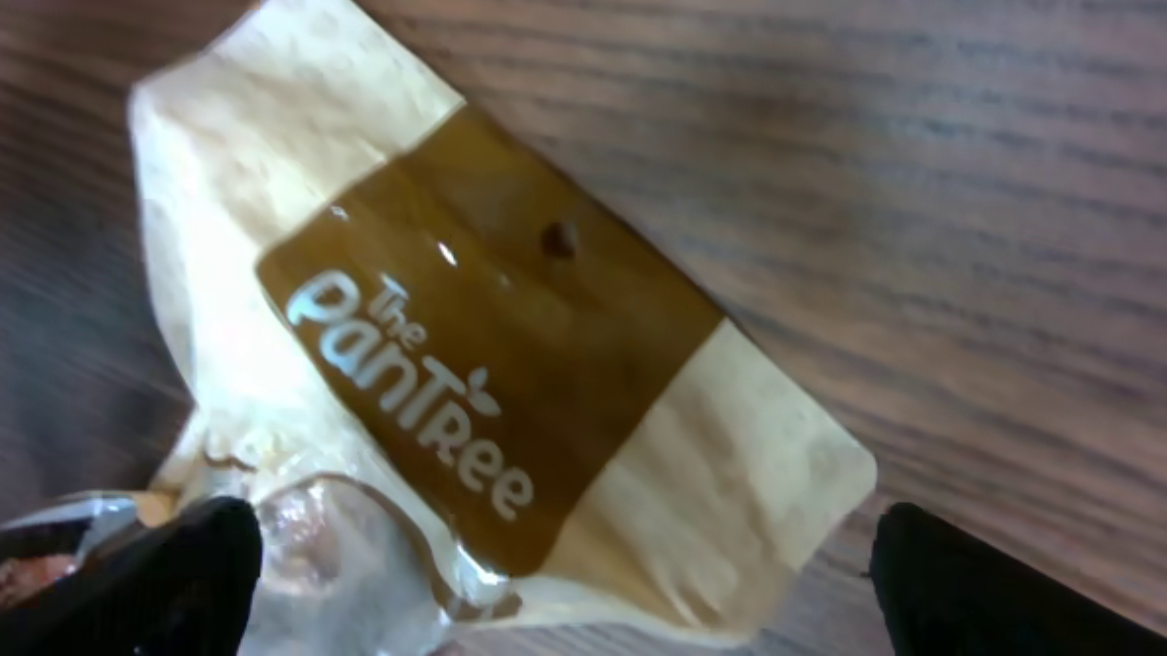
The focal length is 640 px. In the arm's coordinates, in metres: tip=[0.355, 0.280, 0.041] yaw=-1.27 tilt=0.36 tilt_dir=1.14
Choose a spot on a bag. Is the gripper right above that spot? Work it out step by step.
Bag: at (497, 381)
Where the gripper would land: (616, 444)
Gap right in the picture ~ -0.022 m
Gap up in the picture ~ 0.014 m
Picture right, in the arm's axes = (cos(yaw), sin(yaw)) = (cos(-1.27), sin(-1.27)) = (0.296, -0.955)
Picture up, in the arm's axes = (-sin(yaw), cos(yaw)) = (0.955, 0.296)
Move = gap right * picture right + gap up * picture up = -0.022 * (0.296, -0.955) + 0.014 * (0.955, 0.296) = (0.007, 0.025) m
Target = tip + move = (0.355, 0.280) + (0.007, 0.025) = (0.362, 0.305) m
Length of the move = sqrt(0.007**2 + 0.025**2) = 0.026 m
Lined up (within 0.02 m)? 0.026 >= 0.02, so no
